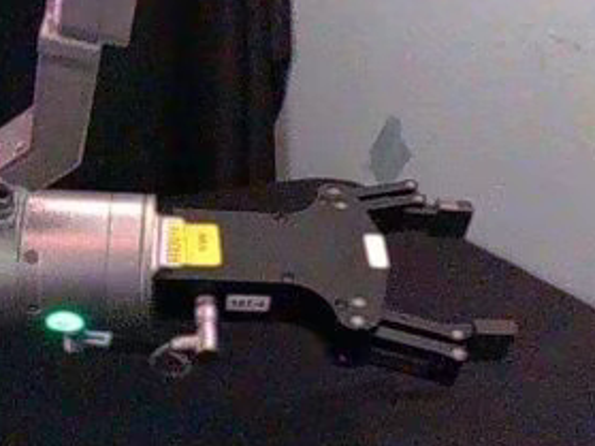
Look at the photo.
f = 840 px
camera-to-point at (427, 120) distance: 78 centimeters
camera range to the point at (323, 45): 92 centimeters
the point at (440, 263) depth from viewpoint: 70 centimeters
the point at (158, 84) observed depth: 97 centimeters
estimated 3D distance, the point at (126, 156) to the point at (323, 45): 26 centimeters
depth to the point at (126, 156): 98 centimeters
